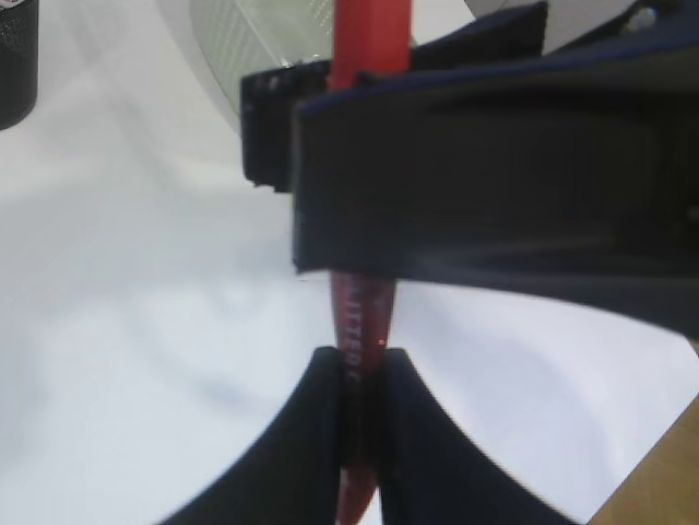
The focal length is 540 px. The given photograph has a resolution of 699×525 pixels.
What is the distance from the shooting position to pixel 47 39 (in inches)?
16.16

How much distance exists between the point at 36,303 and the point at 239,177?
0.173m

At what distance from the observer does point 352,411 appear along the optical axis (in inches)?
4.00

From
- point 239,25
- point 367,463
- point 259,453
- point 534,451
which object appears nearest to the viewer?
point 259,453

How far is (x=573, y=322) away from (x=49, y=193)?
1.575 ft

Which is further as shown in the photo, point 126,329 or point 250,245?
point 250,245

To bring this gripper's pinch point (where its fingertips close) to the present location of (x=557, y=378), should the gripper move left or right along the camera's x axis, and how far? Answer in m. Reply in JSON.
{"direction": "right", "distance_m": 0.191}

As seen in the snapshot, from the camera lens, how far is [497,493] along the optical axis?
0.068 metres

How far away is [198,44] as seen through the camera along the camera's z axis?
0.479 m

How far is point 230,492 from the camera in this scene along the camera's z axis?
0.222 ft

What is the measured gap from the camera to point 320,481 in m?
0.072

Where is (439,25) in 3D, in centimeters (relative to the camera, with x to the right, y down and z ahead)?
(11.3, -27.6, 68.3)

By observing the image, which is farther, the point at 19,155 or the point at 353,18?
the point at 19,155

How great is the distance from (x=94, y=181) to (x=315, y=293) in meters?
0.177

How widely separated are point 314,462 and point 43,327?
30.3 cm

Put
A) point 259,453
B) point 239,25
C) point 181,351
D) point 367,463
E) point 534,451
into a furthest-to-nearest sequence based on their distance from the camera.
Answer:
point 534,451 > point 239,25 > point 181,351 > point 367,463 > point 259,453

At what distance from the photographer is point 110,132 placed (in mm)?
399

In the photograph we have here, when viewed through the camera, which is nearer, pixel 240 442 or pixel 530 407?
pixel 240 442

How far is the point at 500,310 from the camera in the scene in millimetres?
509

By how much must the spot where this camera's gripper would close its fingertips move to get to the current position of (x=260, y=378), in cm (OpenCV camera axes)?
(-6.4, 6.0, 24.9)

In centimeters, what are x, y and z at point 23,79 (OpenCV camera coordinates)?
(-20.7, -10.4, 34.3)

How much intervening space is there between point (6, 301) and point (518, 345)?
1.329 feet

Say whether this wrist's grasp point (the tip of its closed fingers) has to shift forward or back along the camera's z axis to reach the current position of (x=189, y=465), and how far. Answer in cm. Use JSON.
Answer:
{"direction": "forward", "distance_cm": 20.5}

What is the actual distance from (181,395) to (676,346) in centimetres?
55.1

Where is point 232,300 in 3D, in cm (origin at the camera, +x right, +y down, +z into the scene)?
(-8.5, 4.0, 38.5)

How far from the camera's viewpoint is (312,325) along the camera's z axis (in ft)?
1.333

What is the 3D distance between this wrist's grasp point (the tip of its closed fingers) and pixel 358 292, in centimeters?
3.5
